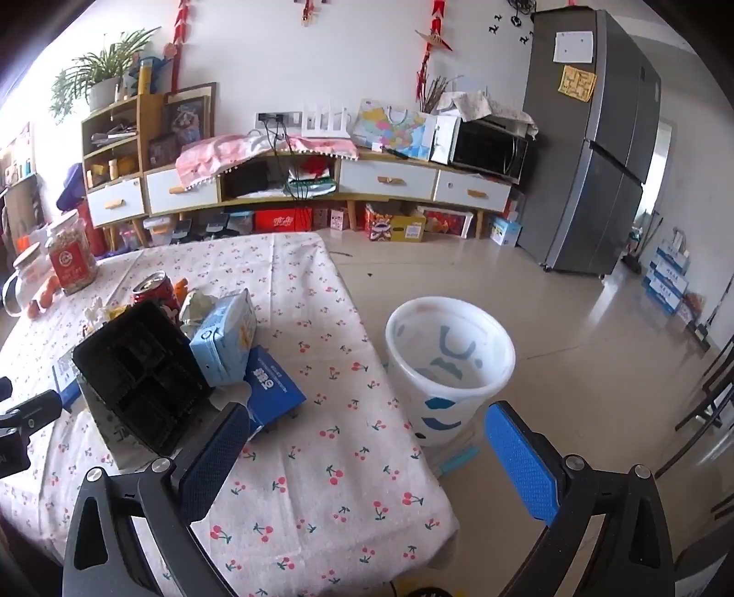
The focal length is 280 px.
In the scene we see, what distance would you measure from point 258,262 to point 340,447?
13.08 inches

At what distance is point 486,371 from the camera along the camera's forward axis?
426mm

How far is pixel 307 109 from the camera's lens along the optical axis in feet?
3.47

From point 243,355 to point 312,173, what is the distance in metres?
1.16

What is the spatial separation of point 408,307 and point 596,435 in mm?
721

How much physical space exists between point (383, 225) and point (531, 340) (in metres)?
0.81

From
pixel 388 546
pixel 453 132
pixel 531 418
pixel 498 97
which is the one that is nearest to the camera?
pixel 388 546

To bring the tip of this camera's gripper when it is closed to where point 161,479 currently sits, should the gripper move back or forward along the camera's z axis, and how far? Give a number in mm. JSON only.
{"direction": "back", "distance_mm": 76}

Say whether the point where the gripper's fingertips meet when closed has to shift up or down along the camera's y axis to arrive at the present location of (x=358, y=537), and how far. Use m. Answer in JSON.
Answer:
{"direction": "down", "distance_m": 0.121}

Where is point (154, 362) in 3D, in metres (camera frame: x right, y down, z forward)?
(-0.191, 0.035, 0.198)

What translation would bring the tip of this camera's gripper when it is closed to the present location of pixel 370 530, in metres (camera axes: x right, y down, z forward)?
(0.000, 0.118, 0.041)

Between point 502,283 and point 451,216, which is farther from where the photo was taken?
point 451,216

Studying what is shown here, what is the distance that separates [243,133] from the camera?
108.0 cm

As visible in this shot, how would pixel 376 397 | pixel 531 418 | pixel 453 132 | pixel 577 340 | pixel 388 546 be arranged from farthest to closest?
1. pixel 453 132
2. pixel 577 340
3. pixel 531 418
4. pixel 376 397
5. pixel 388 546

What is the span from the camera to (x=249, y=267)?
0.42m

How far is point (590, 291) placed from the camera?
51.45 inches

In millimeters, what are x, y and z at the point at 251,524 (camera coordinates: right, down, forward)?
(-88, 150, 159)

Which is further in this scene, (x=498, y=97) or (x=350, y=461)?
(x=498, y=97)

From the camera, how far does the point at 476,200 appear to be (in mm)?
1334

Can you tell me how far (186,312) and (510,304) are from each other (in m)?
1.10

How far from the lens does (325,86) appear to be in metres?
1.02

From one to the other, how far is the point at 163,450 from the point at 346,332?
9.59 inches

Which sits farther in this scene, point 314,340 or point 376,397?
point 314,340

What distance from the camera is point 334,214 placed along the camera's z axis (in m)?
1.32

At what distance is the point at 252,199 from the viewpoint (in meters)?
1.10

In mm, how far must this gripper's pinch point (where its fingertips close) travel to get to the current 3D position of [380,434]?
131

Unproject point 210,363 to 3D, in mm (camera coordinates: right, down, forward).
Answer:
(-132, 33, 209)
